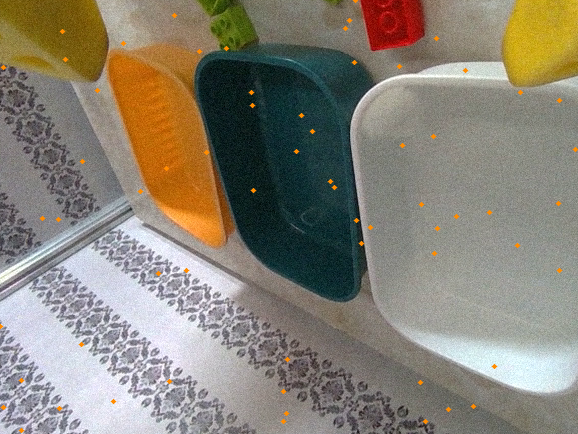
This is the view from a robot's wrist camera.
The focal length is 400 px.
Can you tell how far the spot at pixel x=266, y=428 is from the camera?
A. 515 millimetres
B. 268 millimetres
A. 515 millimetres

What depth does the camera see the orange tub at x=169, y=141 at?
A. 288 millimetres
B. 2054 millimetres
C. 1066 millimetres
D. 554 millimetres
D. 554 millimetres

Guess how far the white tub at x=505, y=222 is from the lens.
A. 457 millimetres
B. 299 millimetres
B. 299 millimetres

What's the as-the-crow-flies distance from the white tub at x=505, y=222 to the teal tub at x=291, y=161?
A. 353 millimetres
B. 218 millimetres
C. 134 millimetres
B. 218 millimetres

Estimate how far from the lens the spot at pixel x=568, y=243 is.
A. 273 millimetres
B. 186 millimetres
A. 273 millimetres

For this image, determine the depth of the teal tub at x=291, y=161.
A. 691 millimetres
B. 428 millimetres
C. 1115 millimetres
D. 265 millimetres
B. 428 millimetres

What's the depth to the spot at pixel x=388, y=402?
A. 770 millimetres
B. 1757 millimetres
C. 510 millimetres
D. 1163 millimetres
C. 510 millimetres

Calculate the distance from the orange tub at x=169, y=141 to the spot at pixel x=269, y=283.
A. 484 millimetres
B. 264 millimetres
B. 264 millimetres

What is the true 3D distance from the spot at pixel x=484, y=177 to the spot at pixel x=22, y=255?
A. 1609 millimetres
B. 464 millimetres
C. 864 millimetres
C. 864 millimetres

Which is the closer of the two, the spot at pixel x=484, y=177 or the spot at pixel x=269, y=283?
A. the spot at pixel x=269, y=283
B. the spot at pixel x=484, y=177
B. the spot at pixel x=484, y=177

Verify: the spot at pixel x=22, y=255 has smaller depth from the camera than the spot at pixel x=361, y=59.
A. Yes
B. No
B. No

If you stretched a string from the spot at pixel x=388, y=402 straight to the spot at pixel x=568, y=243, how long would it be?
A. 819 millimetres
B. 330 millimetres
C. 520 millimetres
B. 330 millimetres

